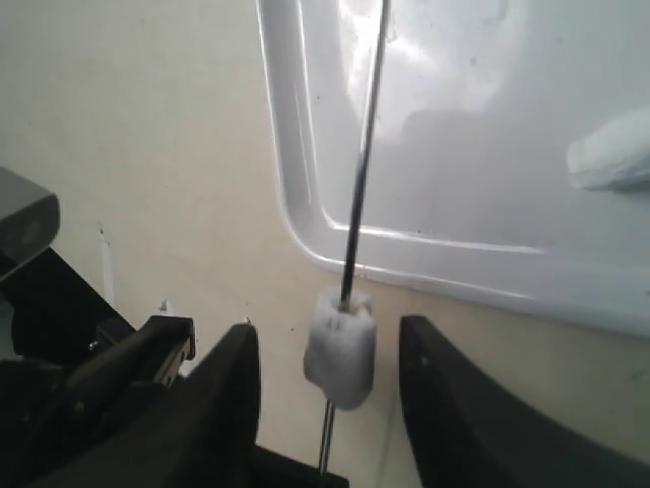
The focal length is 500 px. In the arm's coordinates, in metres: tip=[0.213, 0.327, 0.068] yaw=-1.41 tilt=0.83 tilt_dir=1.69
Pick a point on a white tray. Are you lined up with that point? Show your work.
White tray: at (474, 216)
Spot straight below the gripper: (488, 279)
Offset right in the image ≈ -0.011 m
Offset up in the image ≈ 0.019 m
Image right, in the arm's axes = (cos(yaw), sin(yaw)) = (cos(-1.41), sin(-1.41)) = (0.160, -0.987)
Image up, in the arm's axes = (-sin(yaw), cos(yaw)) = (0.987, 0.160)
Move = offset right * image right + offset up * image up = -0.011 * (0.160, -0.987) + 0.019 * (0.987, 0.160) = (0.017, 0.014) m
New position = tip + move = (0.213, 0.327) + (0.017, 0.014) = (0.230, 0.341) m
Distance to move = sqrt(0.017^2 + 0.014^2) = 0.022 m
Lined up (within 0.02 m)? 0.022 >= 0.02, so no
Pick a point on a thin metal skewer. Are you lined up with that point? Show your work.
Thin metal skewer: at (376, 68)
Spot straight below the gripper: (488, 279)
Offset right in the image ≈ -0.060 m
Offset up in the image ≈ 0.066 m
Image right, in the arm's axes = (cos(yaw), sin(yaw)) = (cos(-1.41), sin(-1.41)) = (0.160, -0.987)
Image up, in the arm's axes = (-sin(yaw), cos(yaw)) = (0.987, 0.160)
Move = offset right * image right + offset up * image up = -0.060 * (0.160, -0.987) + 0.066 * (0.987, 0.160) = (0.056, 0.070) m
New position = tip + move = (0.213, 0.327) + (0.056, 0.070) = (0.269, 0.397) m
Distance to move = sqrt(0.056^2 + 0.070^2) = 0.090 m
Lined up (within 0.02 m)? 0.090 >= 0.02, so no
